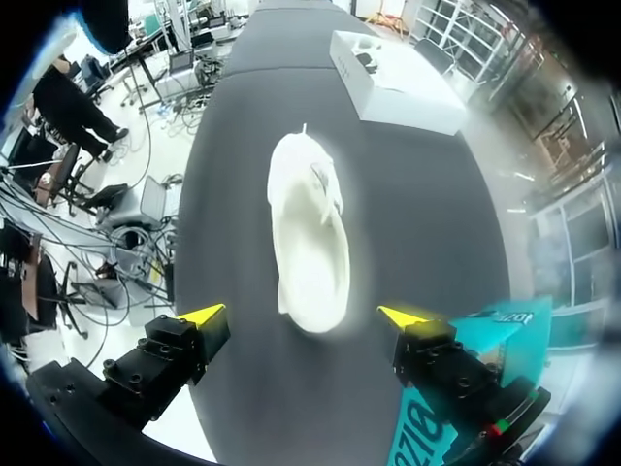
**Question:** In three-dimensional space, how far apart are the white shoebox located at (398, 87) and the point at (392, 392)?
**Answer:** approx. 555 millimeters

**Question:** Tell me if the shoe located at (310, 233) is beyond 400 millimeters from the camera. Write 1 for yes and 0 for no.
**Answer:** 0

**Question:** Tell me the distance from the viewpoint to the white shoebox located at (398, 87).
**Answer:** approx. 293 millimeters

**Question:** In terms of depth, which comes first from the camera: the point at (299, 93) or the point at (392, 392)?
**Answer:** the point at (392, 392)

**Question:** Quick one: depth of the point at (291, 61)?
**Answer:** approx. 452 millimeters

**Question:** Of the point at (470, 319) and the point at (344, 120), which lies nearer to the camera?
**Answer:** the point at (470, 319)

